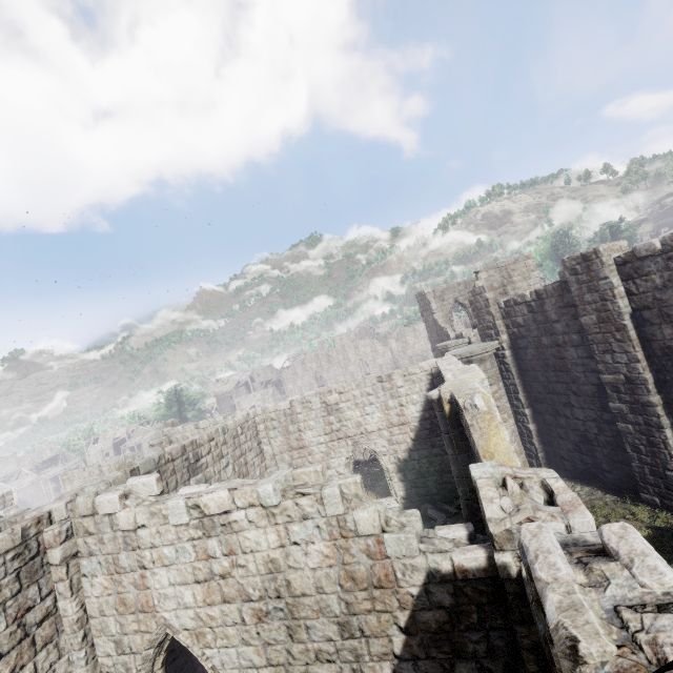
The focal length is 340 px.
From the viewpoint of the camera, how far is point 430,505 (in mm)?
14312

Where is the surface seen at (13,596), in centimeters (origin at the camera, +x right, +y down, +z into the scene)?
(-616, 495, 641)

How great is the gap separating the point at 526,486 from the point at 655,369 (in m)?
7.96

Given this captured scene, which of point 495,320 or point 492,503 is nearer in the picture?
point 492,503

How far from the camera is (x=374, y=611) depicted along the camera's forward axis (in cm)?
568

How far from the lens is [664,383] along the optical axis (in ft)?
32.3

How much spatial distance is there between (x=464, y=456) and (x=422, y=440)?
223 inches

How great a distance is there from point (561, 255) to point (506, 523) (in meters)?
62.6

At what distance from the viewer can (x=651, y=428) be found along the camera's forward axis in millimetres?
10117

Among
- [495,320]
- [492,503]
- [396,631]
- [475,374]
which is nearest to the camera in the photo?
[492,503]

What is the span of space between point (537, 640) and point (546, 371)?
424 inches

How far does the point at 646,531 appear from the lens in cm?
978

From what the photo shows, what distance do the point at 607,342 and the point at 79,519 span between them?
1499 centimetres

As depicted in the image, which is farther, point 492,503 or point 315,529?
point 315,529

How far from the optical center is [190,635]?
21.7 feet

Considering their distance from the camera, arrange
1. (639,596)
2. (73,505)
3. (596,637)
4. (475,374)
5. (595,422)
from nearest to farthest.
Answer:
(596,637) → (639,596) → (73,505) → (475,374) → (595,422)

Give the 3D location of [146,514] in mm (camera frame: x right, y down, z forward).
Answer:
(-3816, 3584, 6766)

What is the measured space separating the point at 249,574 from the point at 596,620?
19.9 ft

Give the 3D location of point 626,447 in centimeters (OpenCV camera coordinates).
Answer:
(944, 361, 1096)

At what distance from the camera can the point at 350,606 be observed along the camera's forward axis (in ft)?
19.0

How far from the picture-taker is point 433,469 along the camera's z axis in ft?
48.4

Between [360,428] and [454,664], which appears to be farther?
[360,428]

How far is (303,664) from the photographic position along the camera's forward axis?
6074 mm
